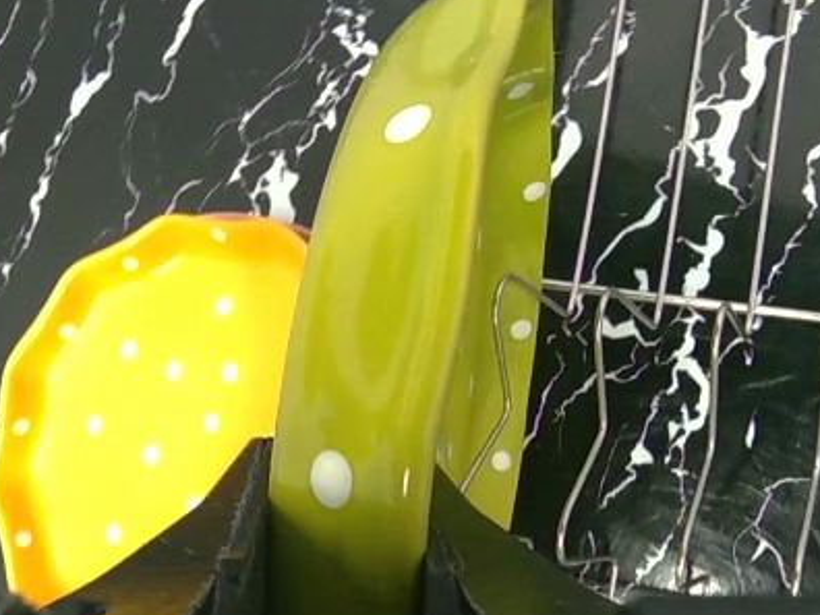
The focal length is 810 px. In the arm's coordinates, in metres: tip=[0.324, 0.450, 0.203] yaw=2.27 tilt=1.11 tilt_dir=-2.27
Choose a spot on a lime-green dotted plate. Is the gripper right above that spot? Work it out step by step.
Lime-green dotted plate: pixel (411, 268)
Where the gripper would land: (493, 496)
Gap right in the picture: about 0.026 m (measured parallel to the ground, though from here the point appears left of the landing spot)
Gap up in the picture: about 0.021 m
Picture right, in the arm's axes = (cos(yaw), sin(yaw)) = (cos(2.27), sin(2.27)) = (-0.644, 0.765)
Picture up, in the arm's axes = (-sin(yaw), cos(yaw)) = (-0.765, -0.644)
Move = gap right * picture right + gap up * picture up = 0.026 * (-0.644, 0.765) + 0.021 * (-0.765, -0.644) = (-0.033, 0.006) m
Goal = tip + move = (0.324, 0.450) + (-0.033, 0.006) = (0.291, 0.456) m
Distance to move = sqrt((-0.033)^2 + 0.006^2) = 0.034 m
Lined up (within 0.02 m)? 0.034 >= 0.02, so no
